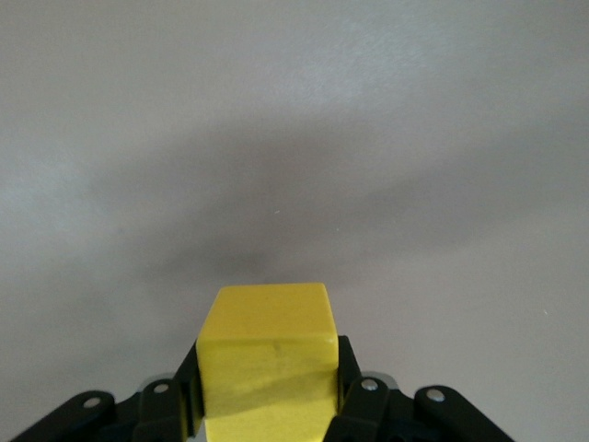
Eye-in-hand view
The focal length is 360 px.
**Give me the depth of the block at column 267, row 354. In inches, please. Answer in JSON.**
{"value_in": 4.7}

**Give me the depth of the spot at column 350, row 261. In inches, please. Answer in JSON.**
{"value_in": 10.6}

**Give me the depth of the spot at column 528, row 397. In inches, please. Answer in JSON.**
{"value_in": 11.9}

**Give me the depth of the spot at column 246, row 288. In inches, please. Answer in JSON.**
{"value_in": 6.3}

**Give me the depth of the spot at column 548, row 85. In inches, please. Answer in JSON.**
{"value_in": 9.1}

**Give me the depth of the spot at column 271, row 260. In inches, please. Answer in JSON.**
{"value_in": 10.7}

